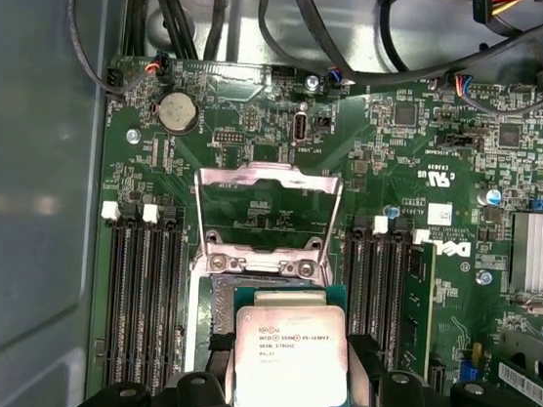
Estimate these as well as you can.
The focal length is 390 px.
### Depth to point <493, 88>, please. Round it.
0.21 m

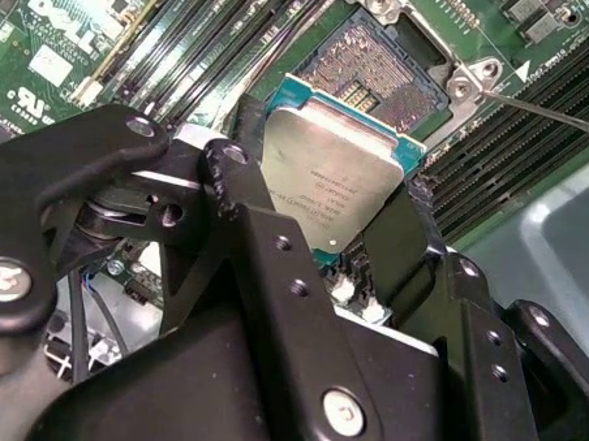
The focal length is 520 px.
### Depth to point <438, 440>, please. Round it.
0.08 m

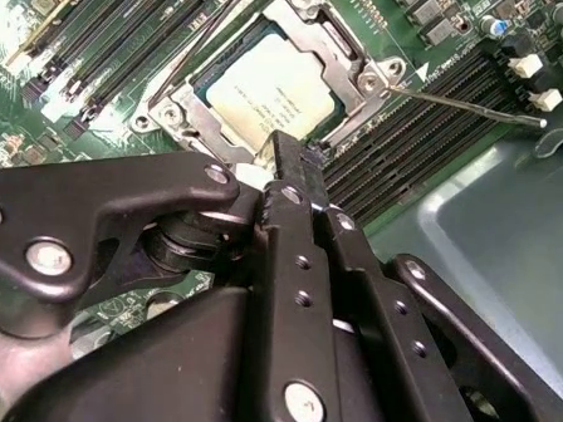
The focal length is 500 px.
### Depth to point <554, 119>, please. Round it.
0.23 m

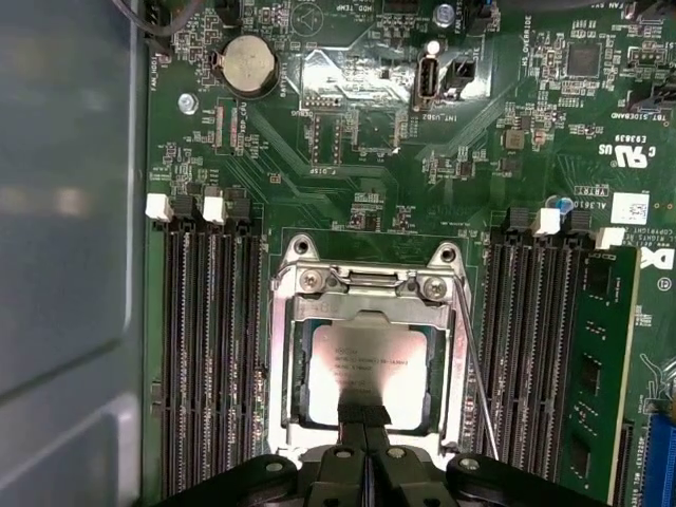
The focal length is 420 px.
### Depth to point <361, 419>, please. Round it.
0.14 m

